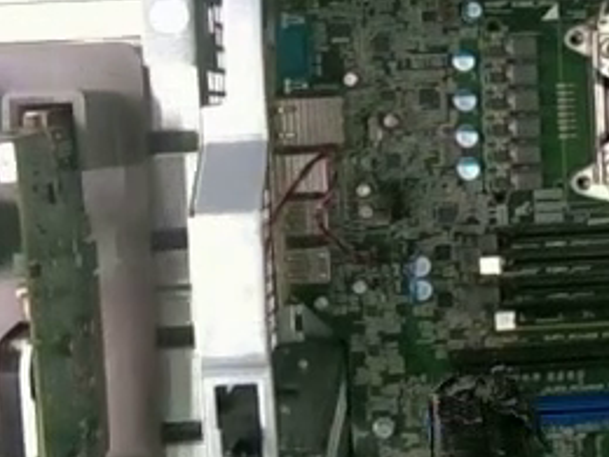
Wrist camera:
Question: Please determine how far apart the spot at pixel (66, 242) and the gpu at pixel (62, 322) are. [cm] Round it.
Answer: 3 cm

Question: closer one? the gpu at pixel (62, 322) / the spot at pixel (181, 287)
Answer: The gpu at pixel (62, 322)

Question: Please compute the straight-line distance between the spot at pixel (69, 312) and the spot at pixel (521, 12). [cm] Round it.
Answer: 20 cm

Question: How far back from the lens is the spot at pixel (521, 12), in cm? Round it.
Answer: 34 cm

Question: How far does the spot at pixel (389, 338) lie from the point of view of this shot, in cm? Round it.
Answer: 37 cm

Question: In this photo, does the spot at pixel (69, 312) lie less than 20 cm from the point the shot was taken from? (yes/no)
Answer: No

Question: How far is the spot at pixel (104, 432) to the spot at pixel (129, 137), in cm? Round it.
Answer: 12 cm

